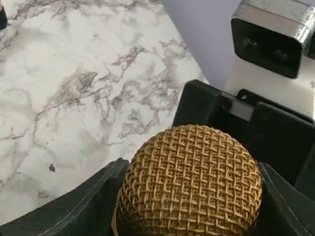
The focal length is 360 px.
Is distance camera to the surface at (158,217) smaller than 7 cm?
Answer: nope
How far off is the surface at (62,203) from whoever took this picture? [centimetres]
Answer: Roughly 9.9 cm from the viewpoint.
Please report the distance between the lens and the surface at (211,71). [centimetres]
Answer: I'd say 81.2 cm.
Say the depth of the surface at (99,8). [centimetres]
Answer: Estimated at 60.0 cm.
